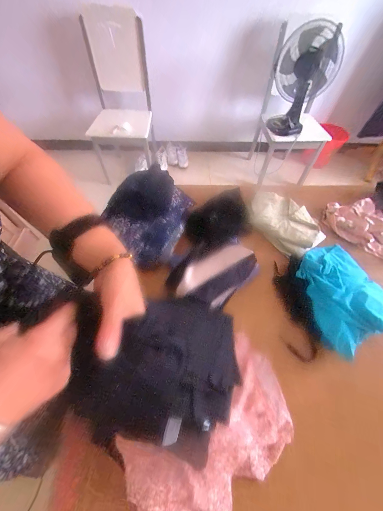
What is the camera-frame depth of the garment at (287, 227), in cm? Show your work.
Opposite edges: (256, 192), (314, 247)
Actual span across the view ≈ 29.8 cm
Apparent span = √((314 - 256)² + (247 - 192)²) = 80 px
Focal length ≈ 210 px
Depth = focal length · actual span / apparent span = 210 · 29.8 / 80 = 78.2 cm
